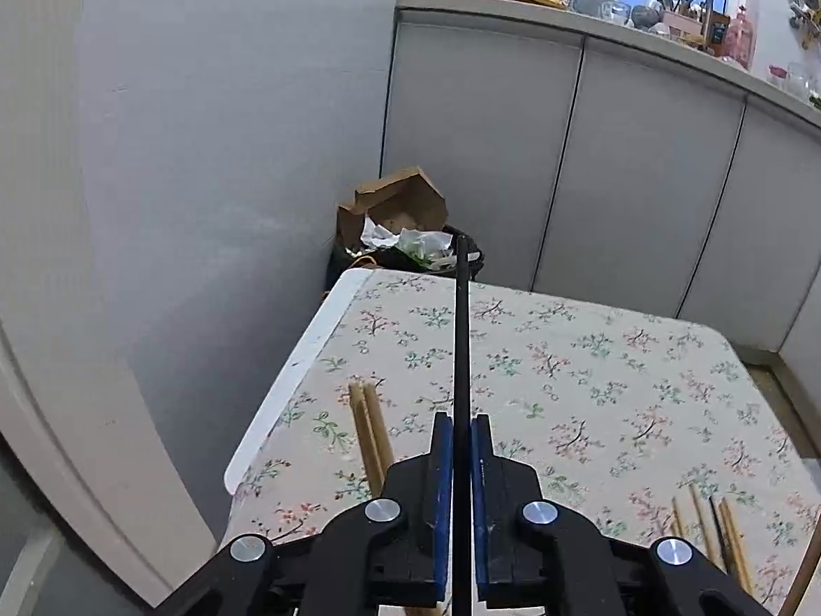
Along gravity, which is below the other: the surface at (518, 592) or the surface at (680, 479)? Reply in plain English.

It's the surface at (680, 479).

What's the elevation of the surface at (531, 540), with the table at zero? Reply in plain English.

Its height is 9 inches.

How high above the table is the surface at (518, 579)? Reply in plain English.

Its height is 9 inches.

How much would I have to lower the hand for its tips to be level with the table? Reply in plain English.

The drop is 7 inches.

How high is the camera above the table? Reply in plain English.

It's 11 inches up.

